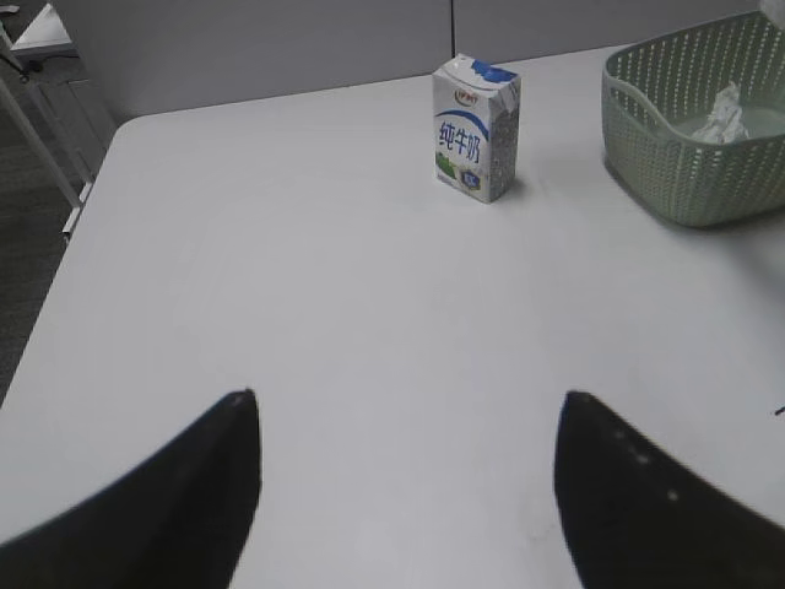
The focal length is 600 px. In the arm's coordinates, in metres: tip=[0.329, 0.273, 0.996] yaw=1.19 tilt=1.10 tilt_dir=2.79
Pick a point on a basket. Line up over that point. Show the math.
Basket: pixel (687, 172)
Where the gripper would land: below the image
Error right in the image ~ 0.185 m
Error up in the image ~ 0.275 m
Image right, in the arm's axes = (cos(yaw), sin(yaw)) = (cos(1.19), sin(1.19)) = (0.372, 0.928)
Image up, in the arm's axes = (-sin(yaw), cos(yaw)) = (-0.928, 0.372)
Move = error right * image right + error up * image up = 0.185 * (0.372, 0.928) + 0.275 * (-0.928, 0.372) = (-0.186, 0.274) m
Target = tip + move = (0.329, 0.273) + (-0.186, 0.274) = (0.143, 0.547) m
Distance to move = sqrt((-0.186)**2 + 0.274**2) = 0.331 m
Lined up before moving (within 0.02 m)? 0.331 >= 0.02, so no
